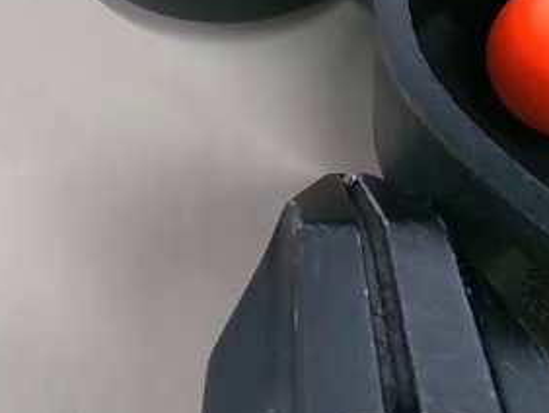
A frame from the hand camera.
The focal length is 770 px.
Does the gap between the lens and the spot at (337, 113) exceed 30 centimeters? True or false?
false
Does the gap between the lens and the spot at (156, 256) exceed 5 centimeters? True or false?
true
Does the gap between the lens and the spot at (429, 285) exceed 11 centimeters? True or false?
false
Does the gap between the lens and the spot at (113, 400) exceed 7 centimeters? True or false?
true
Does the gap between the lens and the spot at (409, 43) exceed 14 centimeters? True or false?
false
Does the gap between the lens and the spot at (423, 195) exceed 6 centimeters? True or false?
true
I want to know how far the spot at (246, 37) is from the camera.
11.7 centimeters
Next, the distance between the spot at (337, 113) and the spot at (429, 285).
4.5 centimeters
